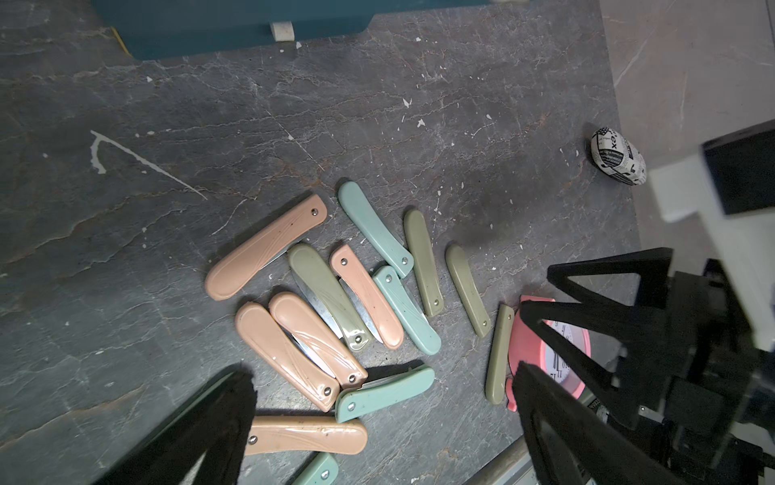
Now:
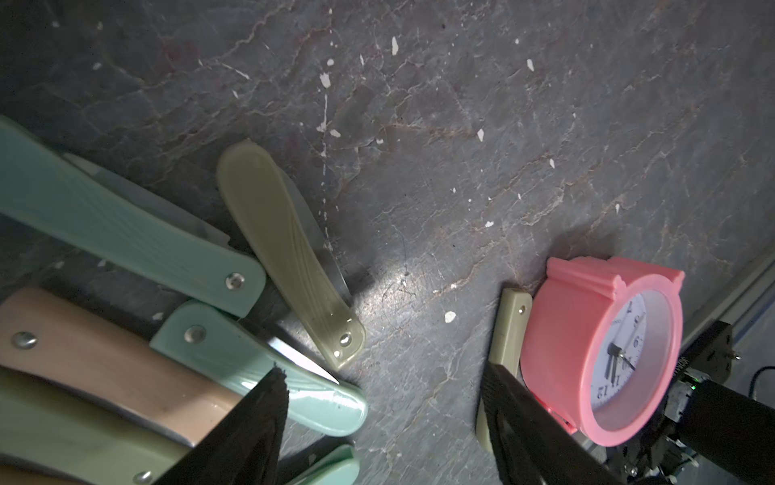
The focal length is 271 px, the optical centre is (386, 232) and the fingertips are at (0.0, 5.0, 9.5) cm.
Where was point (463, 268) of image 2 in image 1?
[482, 287]
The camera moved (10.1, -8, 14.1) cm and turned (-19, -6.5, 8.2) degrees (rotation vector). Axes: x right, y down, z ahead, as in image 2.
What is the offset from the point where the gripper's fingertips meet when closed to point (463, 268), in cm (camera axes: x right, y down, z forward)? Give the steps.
In image 1: (482, 287)
Lens distortion: small
With the camera's turn undone = (482, 287) rotated by (19, 6.5, -8.2) degrees = (519, 180)
Disparity in y = 180 - 268 = -88 px
Pixels from centre = 180 - 232 = -52 px
Depth = (focal length × move down - pixels from centre × move ahead) / disparity = (271 × (-8) - (-52) × 14.1) / (-88) = (-2168 - (-733.2)) / (-88) = -1434.8 / (-88) = 16.3 cm
Right of the camera = (x - centre x) × depth / focal length = (463 - 386) × 16.3 / 271 = 4.6 cm
Down from the camera = (y - centre y) × depth / focal length = (268 - 232) × 16.3 / 271 = 2.2 cm
From the fingertips = (right, down, depth) - fingertips = (4.6, 2.2, 16.3) - (0.0, 5.0, 9.5) = (4.6, -2.8, 6.8) cm
If I closed now, would that point be between the fingertips? no
